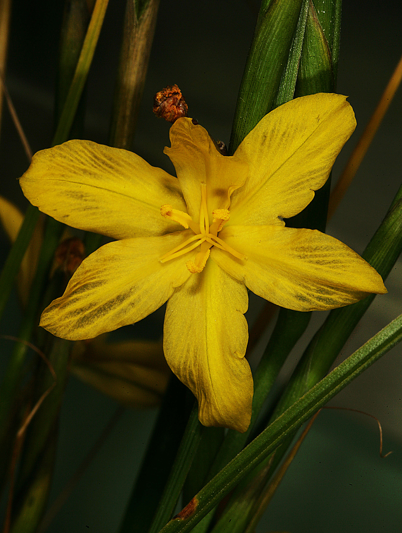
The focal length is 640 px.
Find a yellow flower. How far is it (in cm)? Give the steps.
Position in the image: (204, 243)
Edge pixels: (44, 312), (326, 179)
Span in the image = √((326 − 44)² + (312 − 179)²) = 312 px
Actual span ≈ 3.3 cm
Depth = focal length × actual span / span in the image = 640 × 3.3 / 312 = 6.8 cm
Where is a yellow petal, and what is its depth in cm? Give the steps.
Position in the image: (297, 267)
Edge pixels: (214, 247), (385, 290)
Span in the image = √((385 − 214)² + (290 − 247)²) = 176 px
Actual span ≈ 1.8 cm
Depth = focal length × actual span / span in the image = 640 × 1.8 / 176 = 6.5 cm
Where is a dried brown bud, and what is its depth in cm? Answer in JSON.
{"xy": [170, 104], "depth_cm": 6.8}
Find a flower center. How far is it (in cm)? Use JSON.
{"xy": [200, 233], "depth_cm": 7.0}
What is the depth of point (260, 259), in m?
0.07
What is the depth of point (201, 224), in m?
0.07
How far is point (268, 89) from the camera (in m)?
0.07
